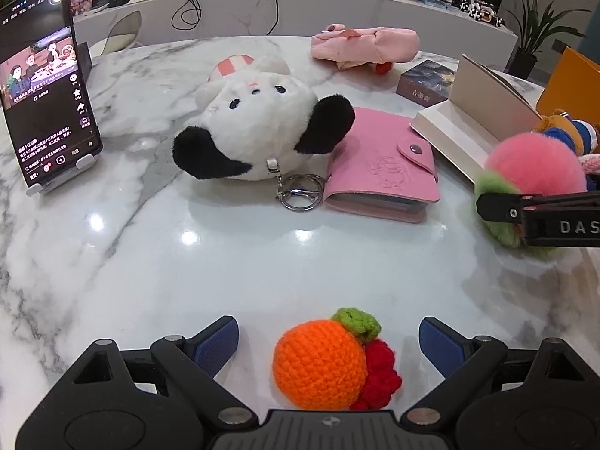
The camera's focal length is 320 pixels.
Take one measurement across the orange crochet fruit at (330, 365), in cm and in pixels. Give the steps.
Real span: about 3.8 cm
Opposite edges: (272, 365), (366, 365)
Span in pixels = 366 - 272 = 94 px
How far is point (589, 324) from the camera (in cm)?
18.6
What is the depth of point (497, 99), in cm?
21.8
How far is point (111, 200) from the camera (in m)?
0.20
